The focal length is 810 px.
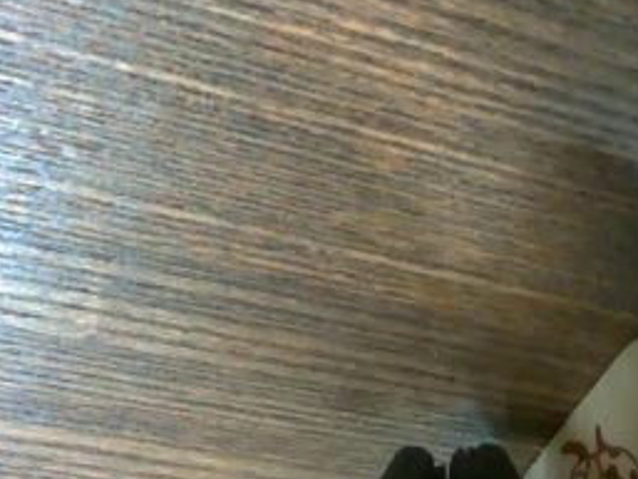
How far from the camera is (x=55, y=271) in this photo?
9.6cm

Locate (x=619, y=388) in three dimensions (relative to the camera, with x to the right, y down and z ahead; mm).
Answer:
(37, 18, 96)

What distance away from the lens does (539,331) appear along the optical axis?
0.097 meters

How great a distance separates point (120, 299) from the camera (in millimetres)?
97

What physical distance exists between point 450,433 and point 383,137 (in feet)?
0.140

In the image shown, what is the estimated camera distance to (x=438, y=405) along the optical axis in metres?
0.103

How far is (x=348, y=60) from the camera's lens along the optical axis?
0.082 metres

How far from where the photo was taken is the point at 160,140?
3.43 inches

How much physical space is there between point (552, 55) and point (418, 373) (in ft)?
0.141

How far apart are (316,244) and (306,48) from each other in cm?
2.3

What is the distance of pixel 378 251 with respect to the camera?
93 millimetres

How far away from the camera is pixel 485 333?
9.8cm

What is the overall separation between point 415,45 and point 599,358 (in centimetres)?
4.7

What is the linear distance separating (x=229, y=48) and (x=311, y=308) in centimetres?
3.2

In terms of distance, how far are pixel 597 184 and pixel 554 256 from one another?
1.0cm

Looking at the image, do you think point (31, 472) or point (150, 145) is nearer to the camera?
point (150, 145)

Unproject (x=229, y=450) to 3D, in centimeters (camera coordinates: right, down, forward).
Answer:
(-1.1, 2.7, 10.8)

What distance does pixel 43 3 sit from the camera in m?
0.081

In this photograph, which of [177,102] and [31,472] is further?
[31,472]

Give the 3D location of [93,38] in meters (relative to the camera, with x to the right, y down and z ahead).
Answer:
(-0.021, -0.020, 0.082)
